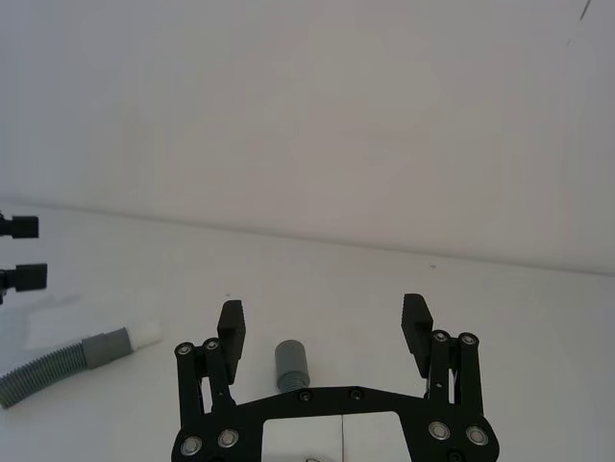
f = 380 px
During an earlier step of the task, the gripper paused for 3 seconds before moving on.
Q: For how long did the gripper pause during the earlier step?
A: 3 seconds
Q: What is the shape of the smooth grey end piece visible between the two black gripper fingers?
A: Cylindrical
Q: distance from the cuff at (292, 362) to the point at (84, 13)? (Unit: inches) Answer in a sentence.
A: The segment joining the cuff at (292, 362) and the point at (84, 13) has a length of 19.6 inches.
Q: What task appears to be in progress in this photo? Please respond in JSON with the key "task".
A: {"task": "handling grey hose ends with robotic grippers"}
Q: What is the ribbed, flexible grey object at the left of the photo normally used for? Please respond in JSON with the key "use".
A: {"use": "carrying a fluid such as water or air"}
